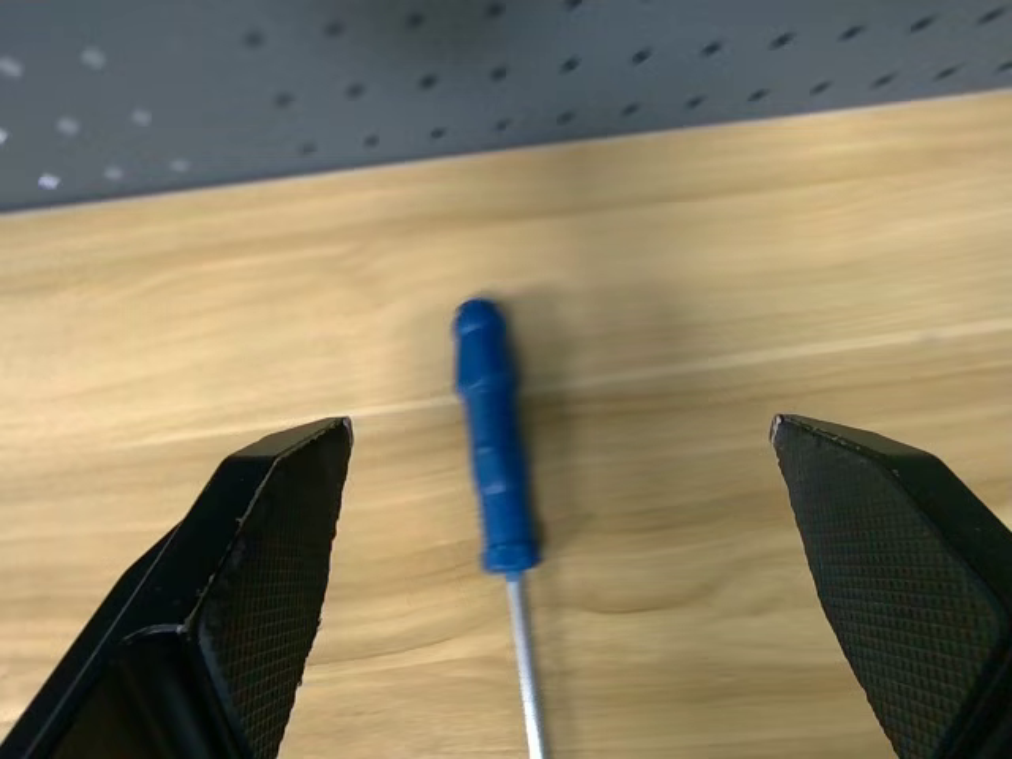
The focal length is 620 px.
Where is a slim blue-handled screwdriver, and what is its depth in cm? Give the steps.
Position in the image: (486, 372)
Edges: (484, 532), (533, 525)
Size in pixels = √((533 − 484)² + (532 − 525)²) = 49 px
True size ≈ 1.5 cm
Depth = focal length × true size / size in pixels = 620 × 1.5 / 49 = 19.0 cm
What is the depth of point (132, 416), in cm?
21.9
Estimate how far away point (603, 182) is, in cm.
24.2
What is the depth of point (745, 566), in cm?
19.1
